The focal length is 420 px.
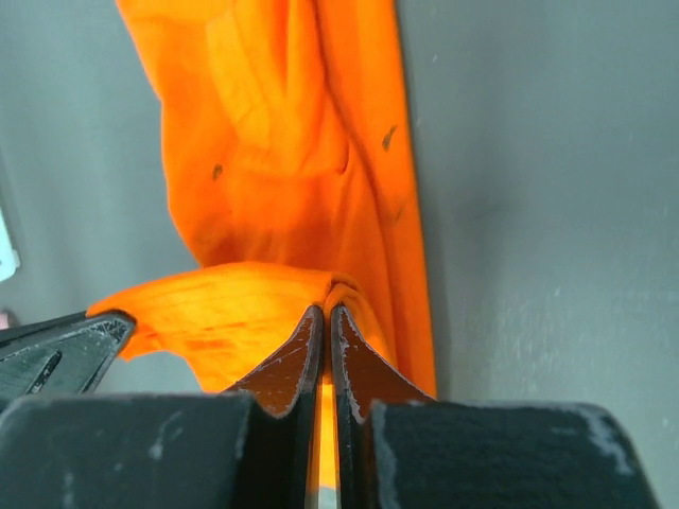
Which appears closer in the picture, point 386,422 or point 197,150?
point 386,422

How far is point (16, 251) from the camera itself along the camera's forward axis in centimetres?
46.9

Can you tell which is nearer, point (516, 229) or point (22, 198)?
point (516, 229)

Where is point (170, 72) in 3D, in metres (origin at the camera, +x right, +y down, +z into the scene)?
(-0.100, -0.110, 0.244)

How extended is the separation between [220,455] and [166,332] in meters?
0.20

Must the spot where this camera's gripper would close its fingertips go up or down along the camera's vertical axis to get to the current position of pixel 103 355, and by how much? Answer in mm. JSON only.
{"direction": "down", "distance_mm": 31}

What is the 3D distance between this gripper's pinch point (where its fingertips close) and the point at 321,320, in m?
0.02

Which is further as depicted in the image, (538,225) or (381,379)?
(538,225)

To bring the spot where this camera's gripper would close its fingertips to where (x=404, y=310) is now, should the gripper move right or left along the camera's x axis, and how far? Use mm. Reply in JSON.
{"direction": "right", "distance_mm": 36}

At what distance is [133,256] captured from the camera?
1.136ft

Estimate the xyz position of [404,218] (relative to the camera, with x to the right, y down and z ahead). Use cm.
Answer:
(3.1, -1.9, 19.7)

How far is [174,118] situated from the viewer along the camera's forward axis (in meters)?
0.24

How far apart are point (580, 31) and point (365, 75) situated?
0.09m

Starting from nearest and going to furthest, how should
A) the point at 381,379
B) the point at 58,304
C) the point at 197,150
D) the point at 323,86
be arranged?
the point at 381,379
the point at 323,86
the point at 197,150
the point at 58,304

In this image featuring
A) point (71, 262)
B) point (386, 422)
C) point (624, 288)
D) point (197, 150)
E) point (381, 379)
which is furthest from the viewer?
point (71, 262)

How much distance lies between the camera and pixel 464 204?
19.1 centimetres

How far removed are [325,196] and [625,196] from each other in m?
0.13

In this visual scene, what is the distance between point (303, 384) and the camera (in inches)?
3.18

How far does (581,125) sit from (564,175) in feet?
0.06

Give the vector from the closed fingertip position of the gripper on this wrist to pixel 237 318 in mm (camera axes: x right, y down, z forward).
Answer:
(-42, 7, 35)

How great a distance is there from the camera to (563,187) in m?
0.17

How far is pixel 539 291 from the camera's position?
18.2cm

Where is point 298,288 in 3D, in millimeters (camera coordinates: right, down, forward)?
(-16, 12, 161)

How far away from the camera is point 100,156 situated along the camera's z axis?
13.28 inches

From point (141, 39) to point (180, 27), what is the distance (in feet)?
0.12

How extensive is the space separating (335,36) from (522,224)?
0.390 feet

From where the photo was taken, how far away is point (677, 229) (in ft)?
0.50
